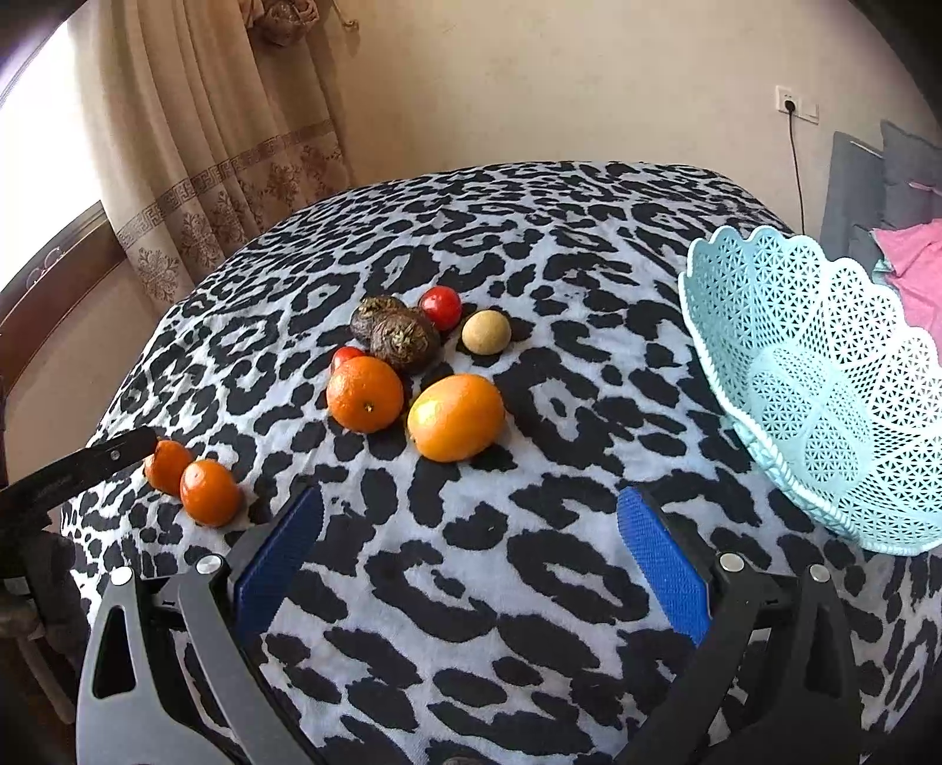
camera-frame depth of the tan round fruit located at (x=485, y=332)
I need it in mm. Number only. 202
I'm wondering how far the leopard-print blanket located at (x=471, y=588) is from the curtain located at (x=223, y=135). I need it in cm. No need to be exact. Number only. 102
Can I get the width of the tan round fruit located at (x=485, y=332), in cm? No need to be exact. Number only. 3
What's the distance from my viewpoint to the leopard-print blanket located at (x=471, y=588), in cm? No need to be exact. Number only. 13
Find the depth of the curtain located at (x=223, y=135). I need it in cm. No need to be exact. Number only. 57
